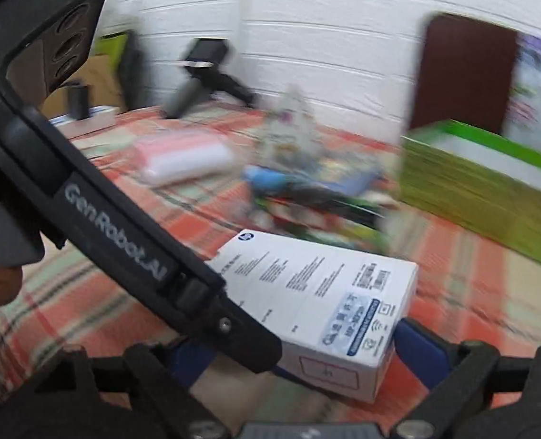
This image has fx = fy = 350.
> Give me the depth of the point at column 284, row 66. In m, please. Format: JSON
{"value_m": 0.661}
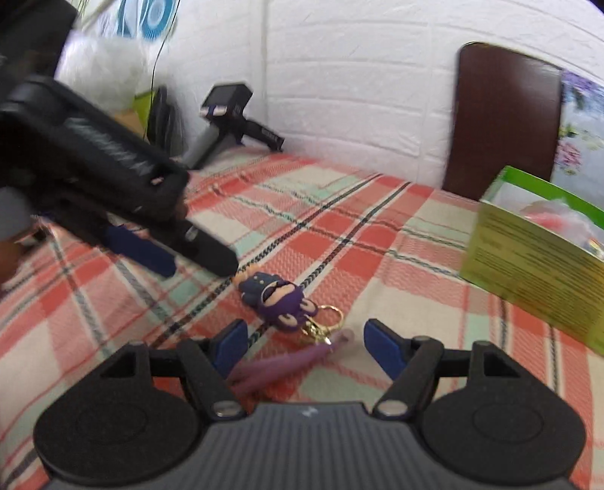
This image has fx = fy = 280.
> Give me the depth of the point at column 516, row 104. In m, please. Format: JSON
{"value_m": 0.268}
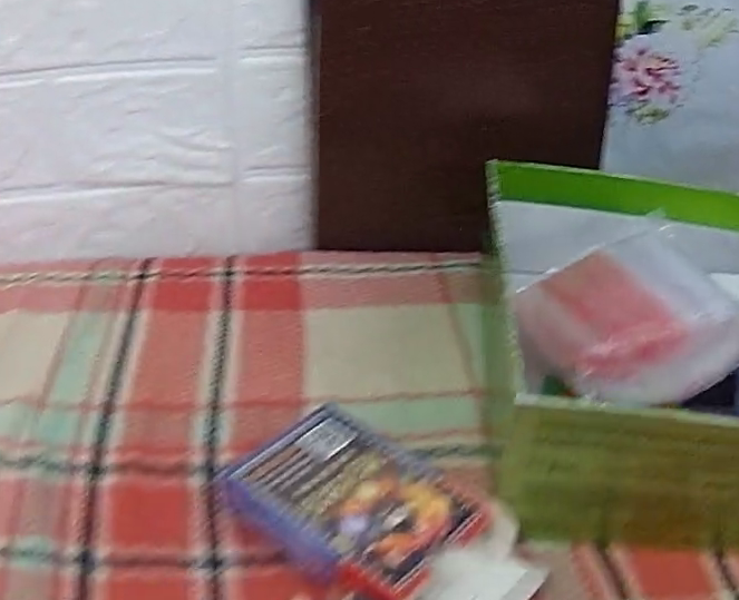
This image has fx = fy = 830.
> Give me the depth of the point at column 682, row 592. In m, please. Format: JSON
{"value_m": 0.284}
